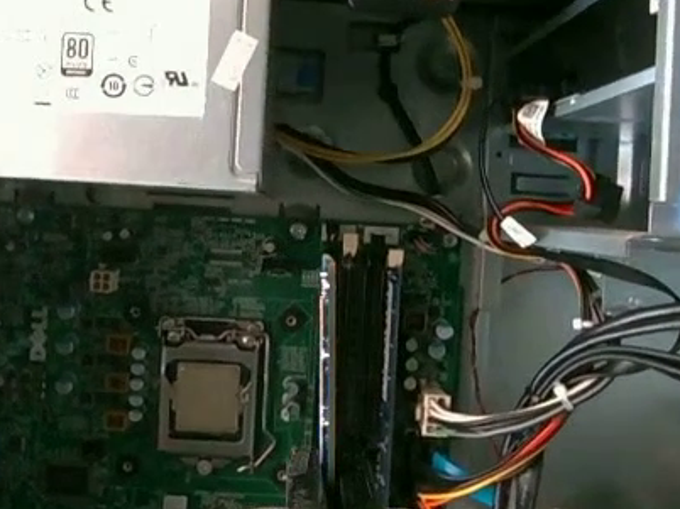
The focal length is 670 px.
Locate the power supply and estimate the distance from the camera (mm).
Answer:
(19, 27), 171 mm

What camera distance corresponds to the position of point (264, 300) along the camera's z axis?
32.3 centimetres

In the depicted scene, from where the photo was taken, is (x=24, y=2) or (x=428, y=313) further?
(x=428, y=313)

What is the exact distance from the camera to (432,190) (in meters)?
0.33

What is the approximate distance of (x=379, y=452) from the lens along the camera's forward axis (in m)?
0.31

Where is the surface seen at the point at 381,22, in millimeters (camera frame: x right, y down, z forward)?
(21, -115, 328)

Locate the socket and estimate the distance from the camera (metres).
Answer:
(208,401), 0.318 metres

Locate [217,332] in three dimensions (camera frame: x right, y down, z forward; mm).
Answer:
(-59, 37, 320)

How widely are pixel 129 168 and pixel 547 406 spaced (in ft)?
0.63

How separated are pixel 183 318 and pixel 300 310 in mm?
56

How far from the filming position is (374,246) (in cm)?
30.8

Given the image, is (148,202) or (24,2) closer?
(24,2)

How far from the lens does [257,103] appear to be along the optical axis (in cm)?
17.8

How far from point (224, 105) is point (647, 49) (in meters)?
0.12

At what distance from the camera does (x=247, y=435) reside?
32.2 centimetres

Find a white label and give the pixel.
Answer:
[71,38]

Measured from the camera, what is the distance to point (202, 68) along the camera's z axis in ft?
0.58

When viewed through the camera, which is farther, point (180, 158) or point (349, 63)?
point (349, 63)

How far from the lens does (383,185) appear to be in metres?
0.33

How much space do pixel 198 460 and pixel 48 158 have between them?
0.633ft
